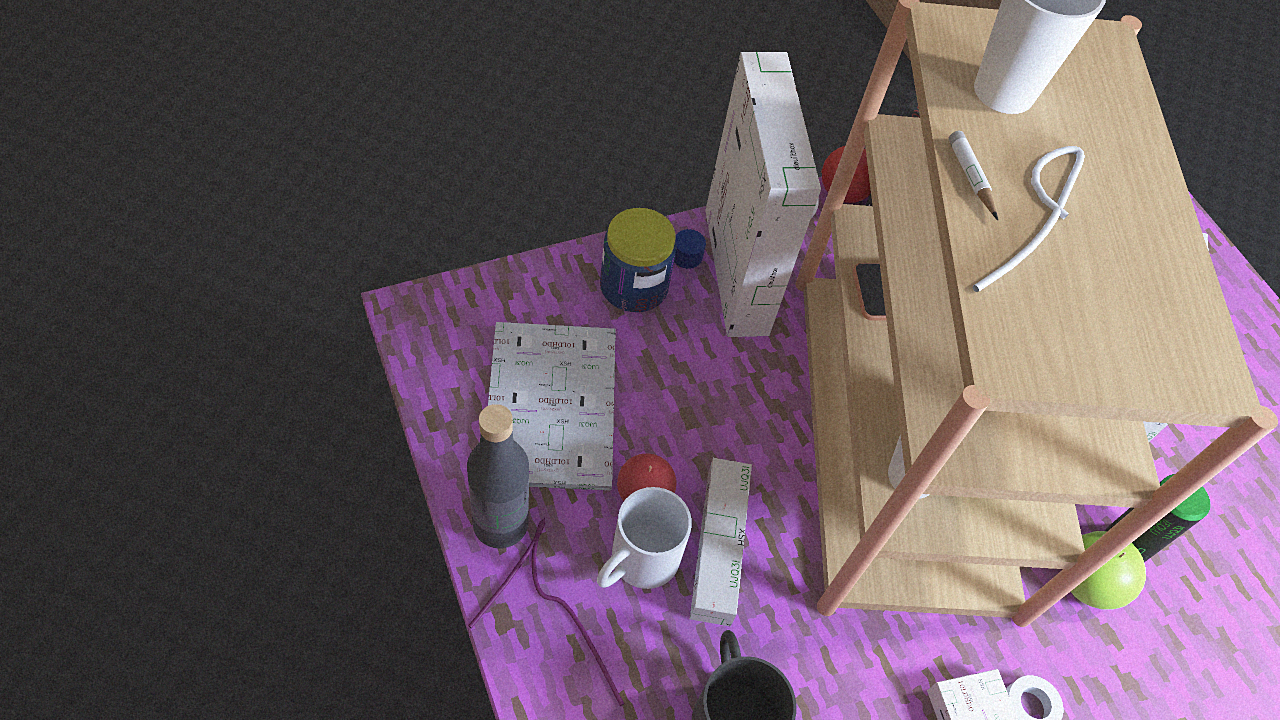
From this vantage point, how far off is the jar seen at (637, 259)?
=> It's about 4.0 feet away.
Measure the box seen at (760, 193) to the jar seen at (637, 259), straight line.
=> Best guess: 0.6 feet.
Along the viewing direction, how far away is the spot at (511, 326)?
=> Its depth is about 4.1 feet.
